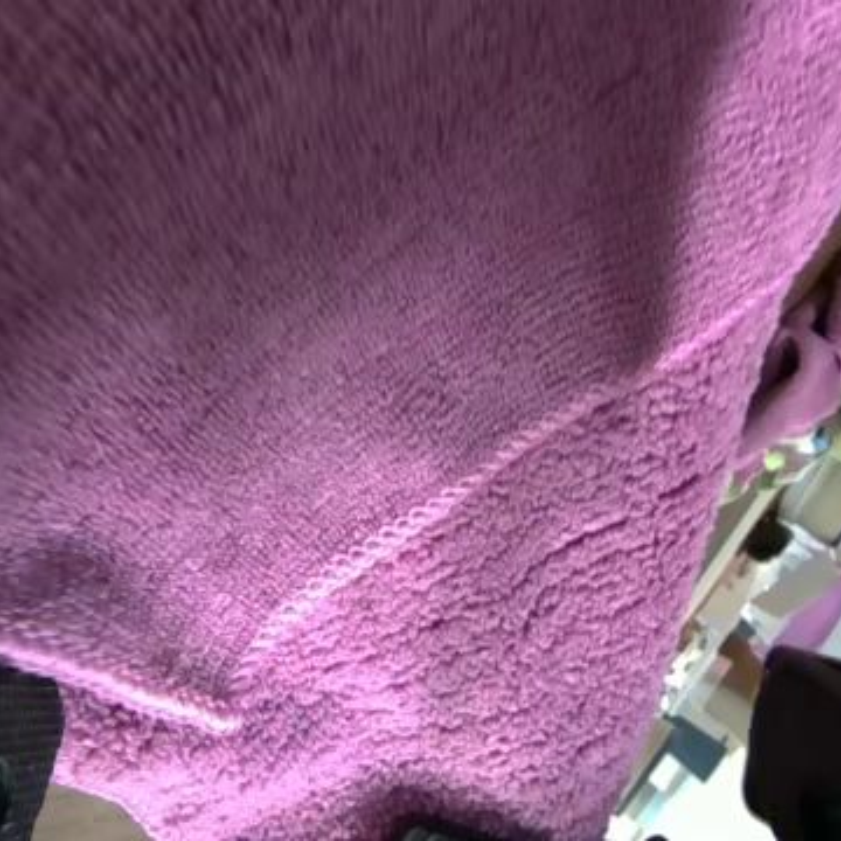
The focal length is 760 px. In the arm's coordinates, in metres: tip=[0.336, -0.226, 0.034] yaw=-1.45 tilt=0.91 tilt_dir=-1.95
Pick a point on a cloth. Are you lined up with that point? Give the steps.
Cloth: pixel (286, 456)
Spot straight below the gripper: (231, 548)
Gap right in the picture ≈ 0.012 m
Gap up in the picture ≈ 0.011 m
Picture right, in the arm's axes = (cos(yaw), sin(yaw)) = (cos(-1.45), sin(-1.45)) = (0.121, -0.993)
Picture up, in the arm's axes = (-sin(yaw), cos(yaw)) = (0.993, 0.121)
Move = gap right * picture right + gap up * picture up = 0.012 * (0.121, -0.993) + 0.011 * (0.993, 0.121) = (0.012, -0.011) m
New position = tip + move = (0.336, -0.226) + (0.012, -0.011) = (0.348, -0.237) m
Length of the move = sqrt(0.012^2 + (-0.011)^2) = 0.016 m
Lined up (within 0.02 m)? 0.016 < 0.02, so yes
